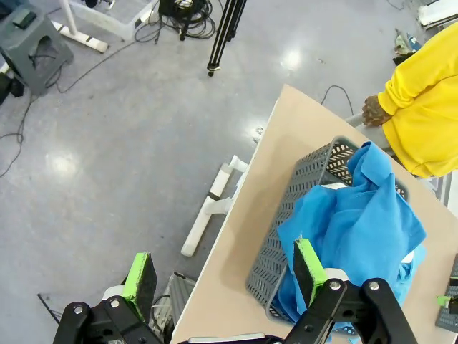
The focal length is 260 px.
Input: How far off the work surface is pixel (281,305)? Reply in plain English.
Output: It's 110 millimeters up.
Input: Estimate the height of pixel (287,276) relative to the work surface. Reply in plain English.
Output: Its height is 124 millimeters.
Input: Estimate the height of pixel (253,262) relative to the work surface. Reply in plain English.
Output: It's 0 millimeters up.
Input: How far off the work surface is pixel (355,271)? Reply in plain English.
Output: It's 231 millimeters up.
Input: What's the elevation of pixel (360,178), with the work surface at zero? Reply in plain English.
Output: Its height is 190 millimeters.
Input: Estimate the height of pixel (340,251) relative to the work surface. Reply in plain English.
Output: It's 221 millimeters up.
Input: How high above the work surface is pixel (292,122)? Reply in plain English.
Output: Its height is 0 millimeters.
